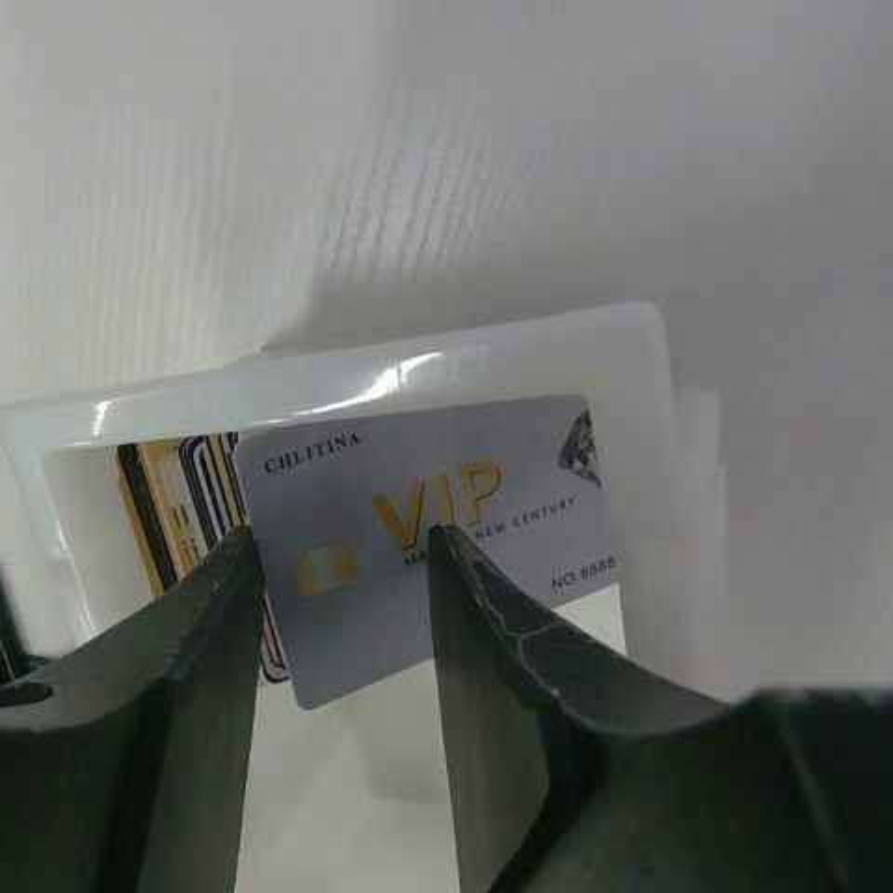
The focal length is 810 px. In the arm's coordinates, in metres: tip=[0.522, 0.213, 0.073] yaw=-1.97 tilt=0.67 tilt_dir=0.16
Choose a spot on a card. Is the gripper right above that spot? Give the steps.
Card: pixel (354, 482)
Spot straight below the gripper: (344, 539)
Error right in the image ≈ 0.002 m
Error up in the image ≈ 0.012 m
Image right, in the arm's axes = (cos(yaw), sin(yaw)) = (cos(-1.97), sin(-1.97)) = (-0.389, -0.921)
Image up, in the arm's axes = (-sin(yaw), cos(yaw)) = (0.921, -0.389)
Move = error right × image right + error up × image up = 0.002 × (-0.389, -0.921) + 0.012 × (0.921, -0.389) = (0.010, -0.007) m
Goal = tip + move = (0.522, 0.213) + (0.010, -0.007) = (0.532, 0.206) m
Length of the move = √(0.010² + (-0.007)²) = 0.012 m
Lined up (within 0.02 m)? 0.012 < 0.02, so yes
